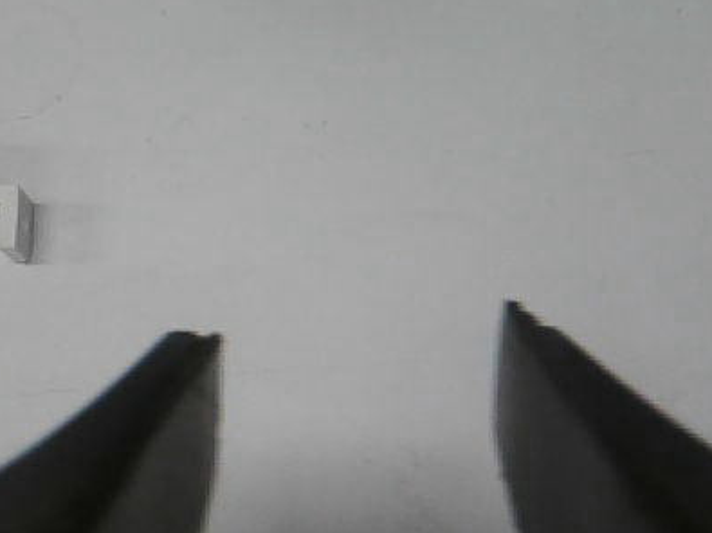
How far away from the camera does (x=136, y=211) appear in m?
0.305

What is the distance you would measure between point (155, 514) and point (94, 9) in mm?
267

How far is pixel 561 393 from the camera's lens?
0.102 metres

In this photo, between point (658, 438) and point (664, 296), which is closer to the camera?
point (658, 438)

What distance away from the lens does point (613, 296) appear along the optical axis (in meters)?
0.316

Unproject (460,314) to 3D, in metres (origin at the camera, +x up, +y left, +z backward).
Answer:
(-0.016, -0.036, -0.309)

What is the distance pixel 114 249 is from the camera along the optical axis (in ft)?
0.990

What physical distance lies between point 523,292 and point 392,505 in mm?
84

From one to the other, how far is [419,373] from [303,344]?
0.132 ft

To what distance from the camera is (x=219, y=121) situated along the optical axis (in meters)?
0.316

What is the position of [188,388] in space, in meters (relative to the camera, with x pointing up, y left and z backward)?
(-0.014, 0.020, -0.107)

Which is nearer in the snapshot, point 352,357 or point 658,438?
point 658,438

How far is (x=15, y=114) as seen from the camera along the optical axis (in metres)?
0.309

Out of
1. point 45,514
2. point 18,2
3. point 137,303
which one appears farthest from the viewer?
point 18,2

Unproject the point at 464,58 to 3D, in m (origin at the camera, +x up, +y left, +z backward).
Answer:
(0.079, -0.041, -0.332)

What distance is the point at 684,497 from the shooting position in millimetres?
80

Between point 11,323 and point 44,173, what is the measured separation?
5.2cm

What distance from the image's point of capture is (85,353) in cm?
29.3

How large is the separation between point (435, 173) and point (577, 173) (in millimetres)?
53

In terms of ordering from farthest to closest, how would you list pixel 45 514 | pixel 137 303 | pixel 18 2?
pixel 18 2 > pixel 137 303 > pixel 45 514

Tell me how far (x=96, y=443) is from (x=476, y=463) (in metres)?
0.222

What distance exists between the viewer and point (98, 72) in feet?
1.036
